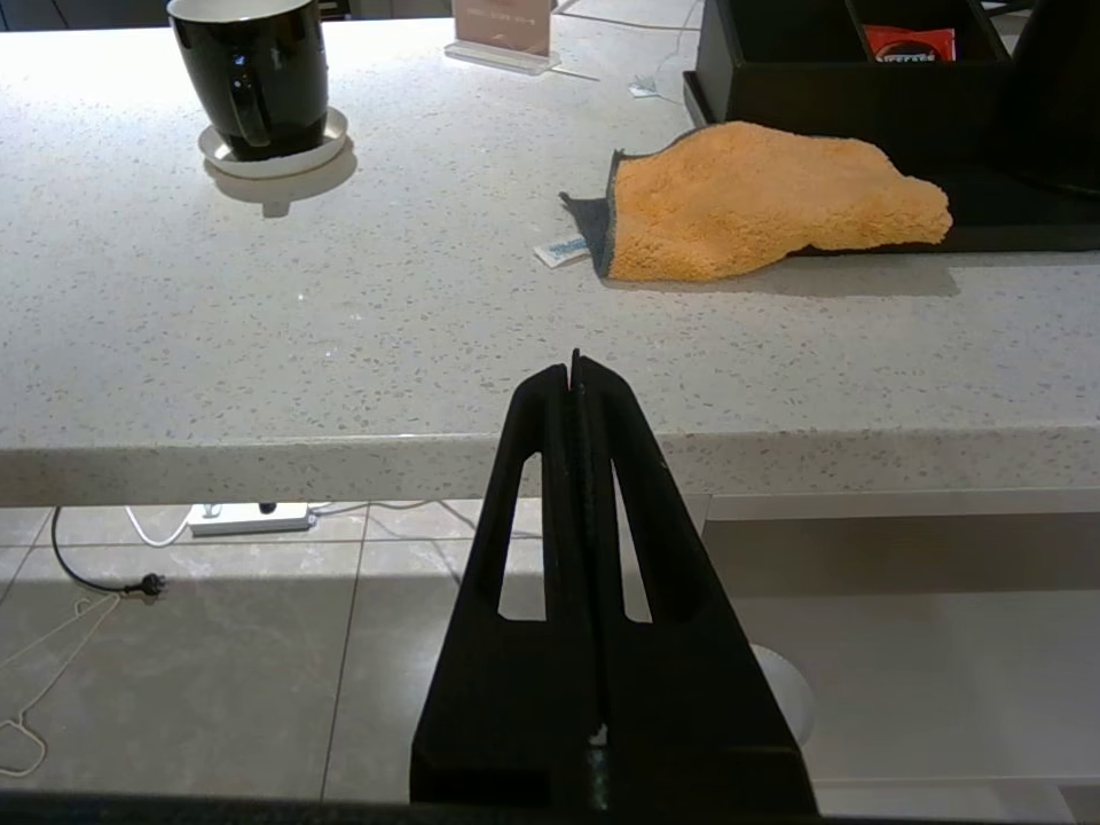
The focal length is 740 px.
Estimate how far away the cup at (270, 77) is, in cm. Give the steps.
Actual size ≈ 8.2 cm
Edges: (191, 81), (325, 75)
Size in pixels = √((325 - 191)² + (81 - 75)²) = 134 px
Distance from the camera = focal length · actual size / size in pixels = 740 · 8.2 / 134 = 45.3 cm
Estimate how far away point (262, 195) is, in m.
0.473
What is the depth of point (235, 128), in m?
0.472
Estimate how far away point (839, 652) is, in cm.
65.9
